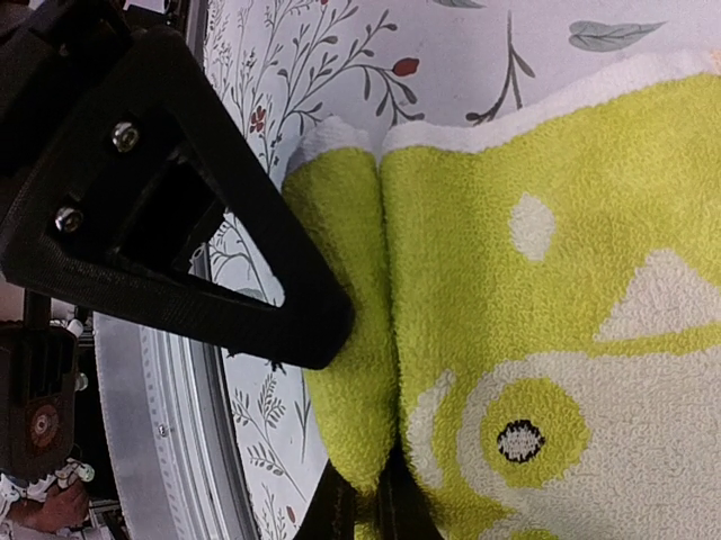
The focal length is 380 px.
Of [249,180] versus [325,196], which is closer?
[249,180]

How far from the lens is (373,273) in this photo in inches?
3.60

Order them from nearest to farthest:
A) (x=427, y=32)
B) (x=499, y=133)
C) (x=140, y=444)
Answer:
1. (x=499, y=133)
2. (x=427, y=32)
3. (x=140, y=444)

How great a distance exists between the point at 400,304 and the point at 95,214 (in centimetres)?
7.2

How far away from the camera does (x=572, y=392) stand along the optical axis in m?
0.073

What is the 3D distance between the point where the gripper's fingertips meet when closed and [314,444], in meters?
0.053

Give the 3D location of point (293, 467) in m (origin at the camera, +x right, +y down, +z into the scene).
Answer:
(-0.030, 0.086, 0.148)

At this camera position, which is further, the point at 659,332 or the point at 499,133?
the point at 499,133

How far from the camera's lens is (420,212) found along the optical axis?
0.305ft

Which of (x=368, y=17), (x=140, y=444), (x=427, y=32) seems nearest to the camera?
(x=427, y=32)

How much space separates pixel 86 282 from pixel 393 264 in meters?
0.070

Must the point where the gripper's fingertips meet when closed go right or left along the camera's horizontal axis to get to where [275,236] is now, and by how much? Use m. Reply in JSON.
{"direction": "left", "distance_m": 0.019}

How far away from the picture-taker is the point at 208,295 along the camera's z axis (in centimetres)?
7.1

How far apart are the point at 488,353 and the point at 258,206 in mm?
60

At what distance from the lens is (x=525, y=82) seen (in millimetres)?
89

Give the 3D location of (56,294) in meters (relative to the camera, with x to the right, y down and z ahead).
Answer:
(-0.062, 0.005, 0.061)

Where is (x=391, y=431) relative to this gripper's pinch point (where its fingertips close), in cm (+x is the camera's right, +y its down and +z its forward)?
(0.5, -1.4, -1.0)

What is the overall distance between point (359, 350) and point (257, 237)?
34 millimetres

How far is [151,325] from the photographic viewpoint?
0.069 metres

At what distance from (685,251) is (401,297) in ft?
0.214

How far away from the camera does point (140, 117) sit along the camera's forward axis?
0.063 metres

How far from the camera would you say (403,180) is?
0.097 m

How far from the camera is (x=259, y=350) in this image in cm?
7.5

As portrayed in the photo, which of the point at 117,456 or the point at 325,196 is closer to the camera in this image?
the point at 325,196

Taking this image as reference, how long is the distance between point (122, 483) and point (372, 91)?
655 mm

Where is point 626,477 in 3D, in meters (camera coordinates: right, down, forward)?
(0.058, 0.046, 0.062)

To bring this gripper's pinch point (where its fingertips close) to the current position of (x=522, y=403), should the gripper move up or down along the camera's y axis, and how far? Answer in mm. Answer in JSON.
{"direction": "up", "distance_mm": 21}
